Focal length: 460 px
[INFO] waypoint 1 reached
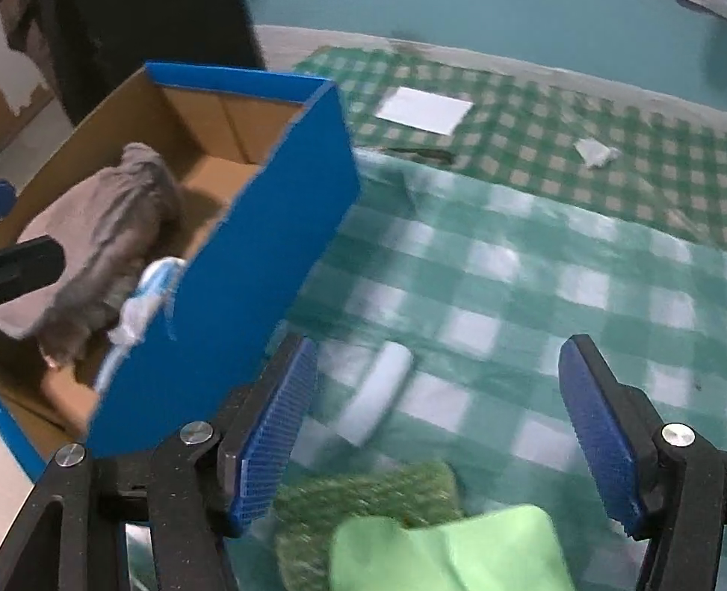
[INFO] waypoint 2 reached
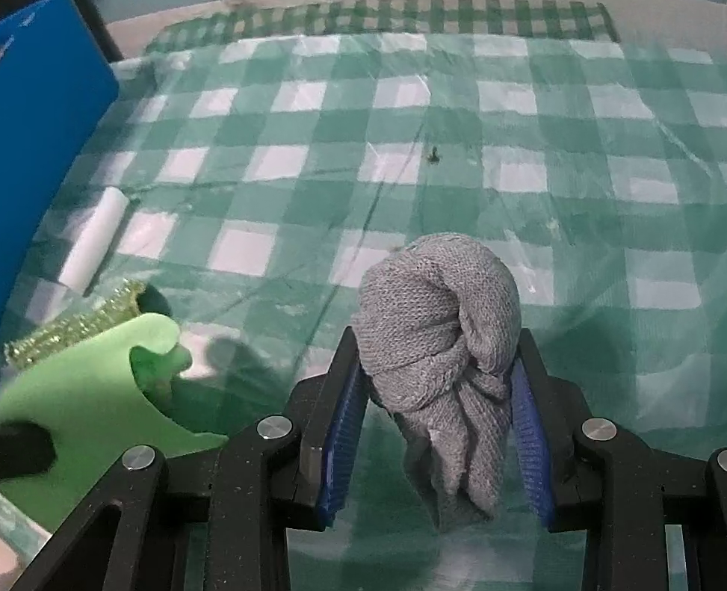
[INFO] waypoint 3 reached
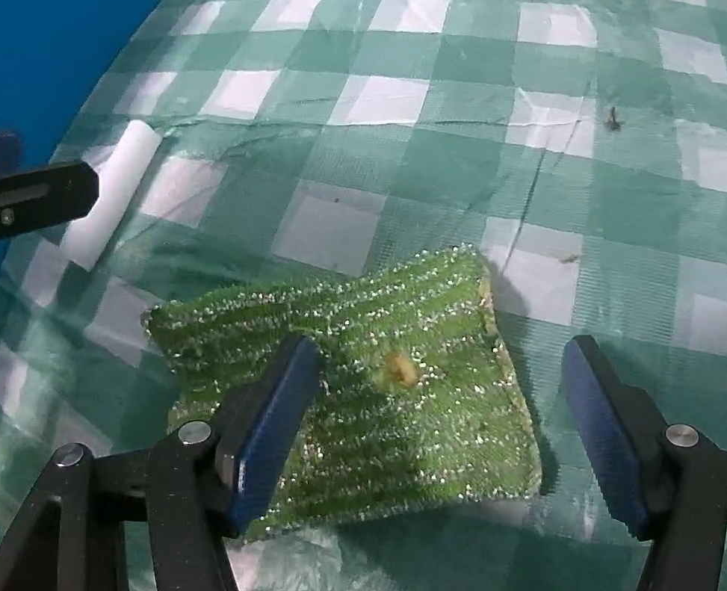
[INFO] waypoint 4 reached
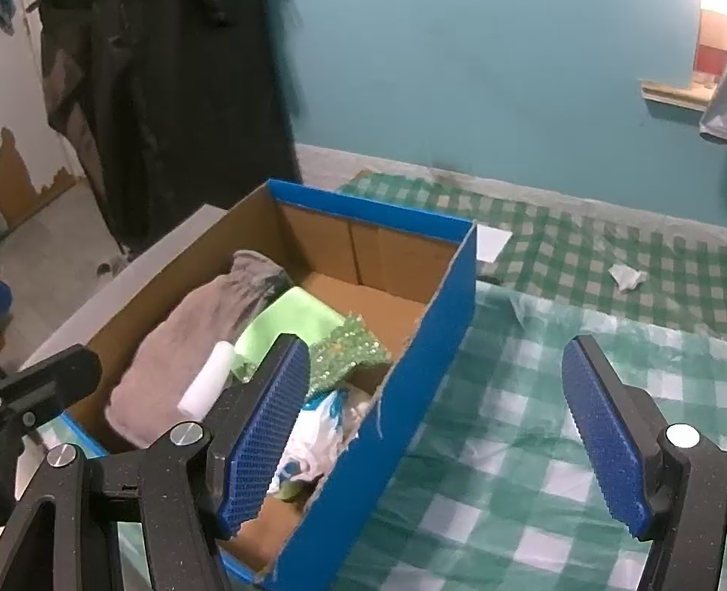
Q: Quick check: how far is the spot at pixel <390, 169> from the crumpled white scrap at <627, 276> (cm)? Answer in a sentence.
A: Between the spot at pixel <390, 169> and the crumpled white scrap at <627, 276>, the distance is 72.6 centimetres.
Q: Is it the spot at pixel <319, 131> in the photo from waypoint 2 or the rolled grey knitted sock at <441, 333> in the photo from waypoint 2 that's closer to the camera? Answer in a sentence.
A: Out of the spot at pixel <319, 131> in the photo from waypoint 2 and the rolled grey knitted sock at <441, 333> in the photo from waypoint 2, closest to the camera is the rolled grey knitted sock at <441, 333> in the photo from waypoint 2.
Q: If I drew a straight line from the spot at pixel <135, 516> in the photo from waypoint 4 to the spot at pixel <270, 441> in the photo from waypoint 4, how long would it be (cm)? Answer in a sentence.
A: The distance of the spot at pixel <135, 516> in the photo from waypoint 4 from the spot at pixel <270, 441> in the photo from waypoint 4 is about 3.5 centimetres.
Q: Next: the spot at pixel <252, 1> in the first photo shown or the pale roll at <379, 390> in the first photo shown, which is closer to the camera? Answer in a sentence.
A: In the depth comparison of the spot at pixel <252, 1> in the first photo shown and the pale roll at <379, 390> in the first photo shown, the closer one is the pale roll at <379, 390> in the first photo shown.
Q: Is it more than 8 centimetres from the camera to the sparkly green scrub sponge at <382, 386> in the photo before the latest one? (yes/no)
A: yes
